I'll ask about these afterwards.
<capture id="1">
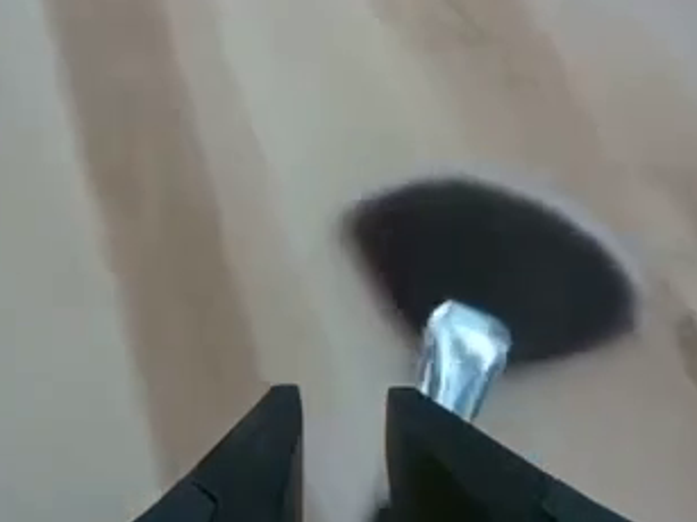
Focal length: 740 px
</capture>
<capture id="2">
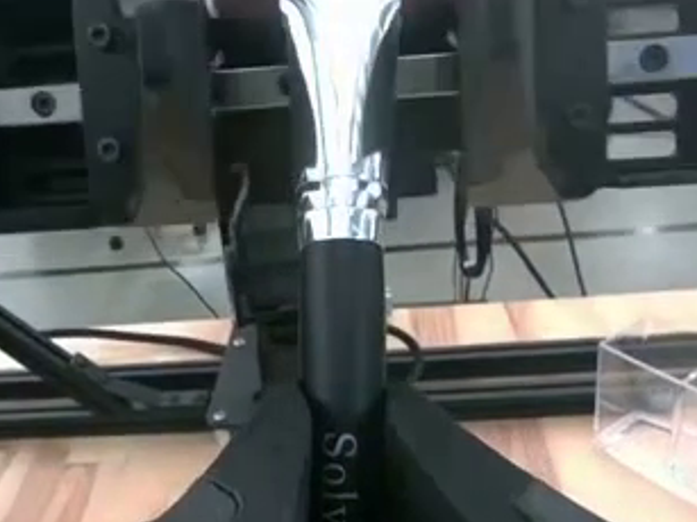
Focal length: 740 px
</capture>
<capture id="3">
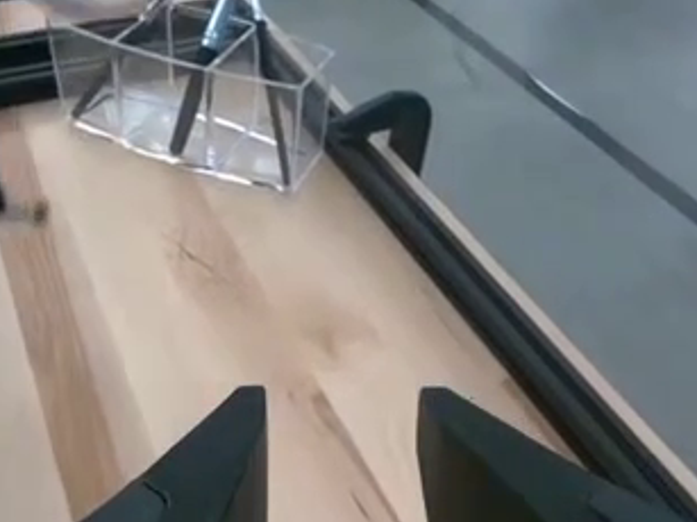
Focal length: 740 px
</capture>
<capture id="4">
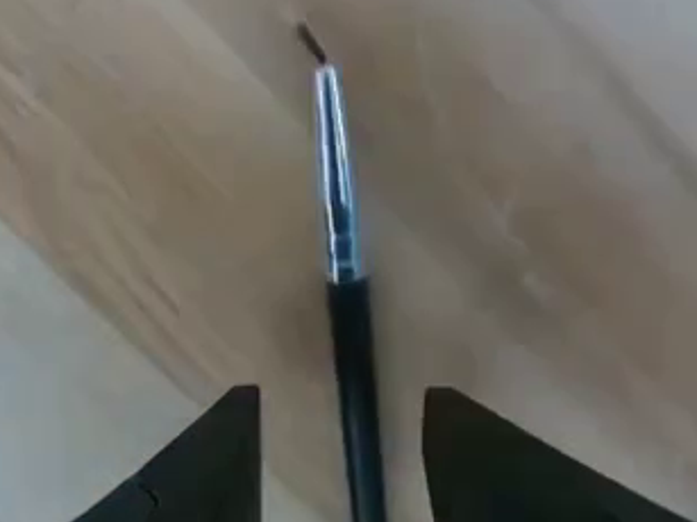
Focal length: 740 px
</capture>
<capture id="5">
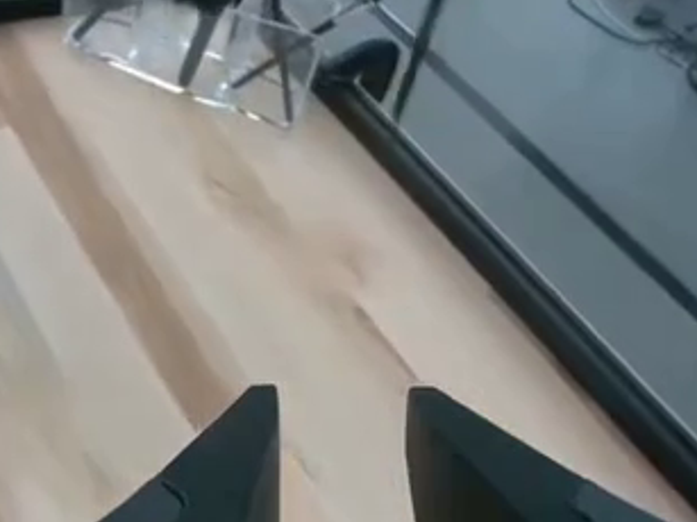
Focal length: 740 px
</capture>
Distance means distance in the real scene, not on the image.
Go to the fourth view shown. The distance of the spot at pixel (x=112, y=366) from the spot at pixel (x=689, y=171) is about 88 millimetres.
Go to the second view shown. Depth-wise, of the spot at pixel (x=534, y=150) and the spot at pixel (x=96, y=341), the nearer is the spot at pixel (x=534, y=150).
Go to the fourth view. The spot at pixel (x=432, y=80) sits 102 millimetres from the camera.
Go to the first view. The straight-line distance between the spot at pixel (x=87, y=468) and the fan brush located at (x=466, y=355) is 86 millimetres.
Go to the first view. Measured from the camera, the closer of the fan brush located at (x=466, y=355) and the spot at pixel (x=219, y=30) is the fan brush located at (x=466, y=355).
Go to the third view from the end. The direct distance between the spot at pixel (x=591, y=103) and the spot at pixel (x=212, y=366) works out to 2197 millimetres.
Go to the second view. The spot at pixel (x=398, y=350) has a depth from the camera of 597 millimetres.
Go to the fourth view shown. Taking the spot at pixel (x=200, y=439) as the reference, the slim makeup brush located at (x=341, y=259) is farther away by 23 millimetres.
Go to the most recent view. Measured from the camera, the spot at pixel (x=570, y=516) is 69 millimetres away.
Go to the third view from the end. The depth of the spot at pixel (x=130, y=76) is 465 millimetres.
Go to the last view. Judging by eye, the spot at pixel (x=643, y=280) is 1944 millimetres from the camera.
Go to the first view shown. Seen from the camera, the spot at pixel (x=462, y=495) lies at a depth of 74 millimetres.
